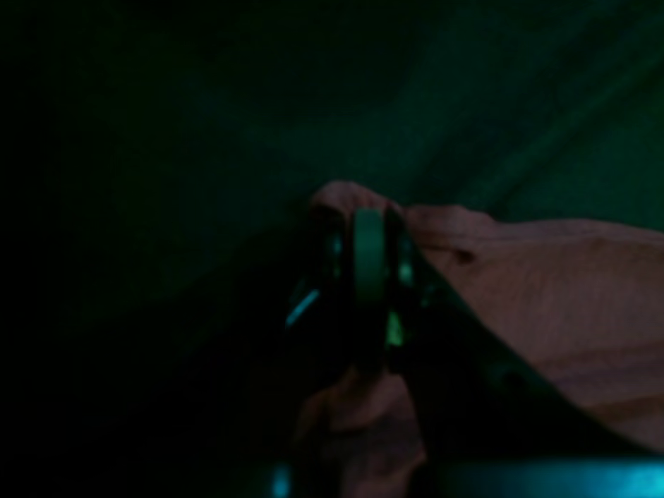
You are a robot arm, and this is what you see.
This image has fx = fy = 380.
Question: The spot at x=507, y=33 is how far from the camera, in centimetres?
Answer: 12.9 cm

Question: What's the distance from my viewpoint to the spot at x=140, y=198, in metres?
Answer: 0.106 m

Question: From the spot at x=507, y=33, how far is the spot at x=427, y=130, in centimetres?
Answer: 4.6 cm

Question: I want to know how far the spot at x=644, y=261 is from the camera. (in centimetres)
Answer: 16.7 cm

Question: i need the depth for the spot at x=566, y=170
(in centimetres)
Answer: 15.1 cm

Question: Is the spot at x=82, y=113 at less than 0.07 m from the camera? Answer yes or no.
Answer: no

